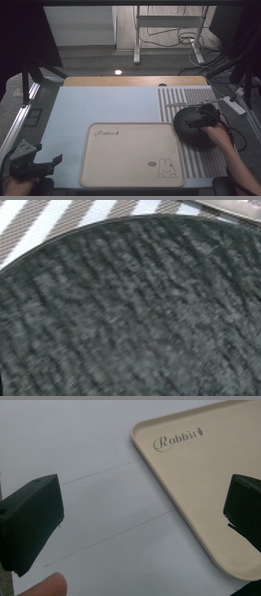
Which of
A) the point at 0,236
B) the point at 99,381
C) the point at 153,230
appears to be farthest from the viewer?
the point at 0,236

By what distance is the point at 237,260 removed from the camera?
15.4cm

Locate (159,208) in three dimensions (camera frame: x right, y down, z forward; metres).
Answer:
(0.016, -0.051, 0.190)

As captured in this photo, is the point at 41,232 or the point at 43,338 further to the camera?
the point at 41,232

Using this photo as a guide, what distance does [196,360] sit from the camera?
0.139m

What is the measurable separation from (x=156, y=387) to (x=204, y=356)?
0.99 inches

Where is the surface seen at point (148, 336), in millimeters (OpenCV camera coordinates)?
(8, 17, 142)

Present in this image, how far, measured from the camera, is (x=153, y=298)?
0.148 m

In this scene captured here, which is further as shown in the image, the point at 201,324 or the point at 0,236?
the point at 0,236

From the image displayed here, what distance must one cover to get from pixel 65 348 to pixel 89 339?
0.035ft

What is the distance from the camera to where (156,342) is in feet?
0.465

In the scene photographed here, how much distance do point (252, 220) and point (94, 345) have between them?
0.370ft

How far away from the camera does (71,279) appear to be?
0.147 m

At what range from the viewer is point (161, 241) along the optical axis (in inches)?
6.13

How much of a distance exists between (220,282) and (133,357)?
0.175 ft

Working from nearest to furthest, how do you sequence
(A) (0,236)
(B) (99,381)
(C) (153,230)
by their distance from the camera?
(B) (99,381) < (C) (153,230) < (A) (0,236)

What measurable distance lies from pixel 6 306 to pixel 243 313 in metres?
0.104

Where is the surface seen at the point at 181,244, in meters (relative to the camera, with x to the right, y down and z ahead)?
(0.024, -0.025, 0.156)

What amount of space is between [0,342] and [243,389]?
0.103 metres

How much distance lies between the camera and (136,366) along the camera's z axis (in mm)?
137

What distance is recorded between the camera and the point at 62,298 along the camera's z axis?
0.144m

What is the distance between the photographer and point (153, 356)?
139mm

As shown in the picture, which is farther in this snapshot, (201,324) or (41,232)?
(41,232)
